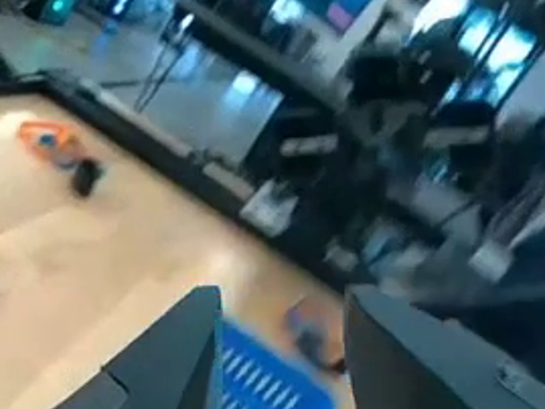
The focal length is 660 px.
the spot at column 294, row 331 vs the spot at column 108, row 1 nearer	the spot at column 294, row 331
depth to the spot at column 102, row 21	370 cm
depth reading for the spot at column 98, row 302	44 cm
the spot at column 102, row 9 z-depth	367 cm
the spot at column 177, row 25 z-depth	151 cm
straight-line distance the spot at column 276, row 383 to the spot at column 108, row 1	360 cm
sensor-to-spot at column 276, row 383 distance	41 cm
